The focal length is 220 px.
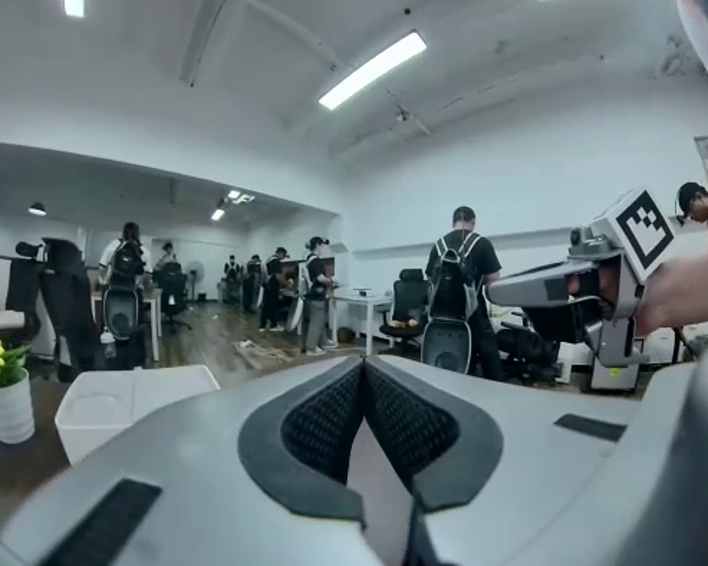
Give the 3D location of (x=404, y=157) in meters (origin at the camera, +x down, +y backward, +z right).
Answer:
(-1.777, -2.719, 0.721)

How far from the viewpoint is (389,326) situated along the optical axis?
2.602 metres

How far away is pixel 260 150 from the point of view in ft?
7.988

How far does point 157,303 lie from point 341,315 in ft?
9.348

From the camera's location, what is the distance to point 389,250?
3.113 metres

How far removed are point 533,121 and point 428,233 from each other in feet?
5.977

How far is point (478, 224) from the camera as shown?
7.105 ft

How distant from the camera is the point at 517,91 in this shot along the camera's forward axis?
1.459m

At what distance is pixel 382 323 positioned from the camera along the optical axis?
290.6 cm

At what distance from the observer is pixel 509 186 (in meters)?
1.872

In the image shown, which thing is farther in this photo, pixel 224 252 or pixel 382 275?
pixel 224 252

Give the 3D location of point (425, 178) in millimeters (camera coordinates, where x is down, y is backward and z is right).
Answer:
(-1347, -2544, 946)

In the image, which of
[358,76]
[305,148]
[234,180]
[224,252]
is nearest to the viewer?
[358,76]

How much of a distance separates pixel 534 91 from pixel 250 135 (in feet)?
11.593

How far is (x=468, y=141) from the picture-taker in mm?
2086

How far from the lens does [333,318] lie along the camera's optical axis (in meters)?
3.245

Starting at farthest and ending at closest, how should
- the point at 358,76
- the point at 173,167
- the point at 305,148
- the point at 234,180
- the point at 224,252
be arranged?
the point at 224,252 → the point at 305,148 → the point at 234,180 → the point at 173,167 → the point at 358,76

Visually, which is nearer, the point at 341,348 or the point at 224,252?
the point at 341,348

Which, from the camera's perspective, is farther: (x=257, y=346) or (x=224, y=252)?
(x=224, y=252)

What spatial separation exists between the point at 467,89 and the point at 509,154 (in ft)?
2.924

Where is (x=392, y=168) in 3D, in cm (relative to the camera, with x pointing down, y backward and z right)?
(-166.4, -286.8, 57.1)

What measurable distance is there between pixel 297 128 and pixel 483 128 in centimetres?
253.9

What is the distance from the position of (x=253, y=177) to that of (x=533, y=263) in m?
3.408
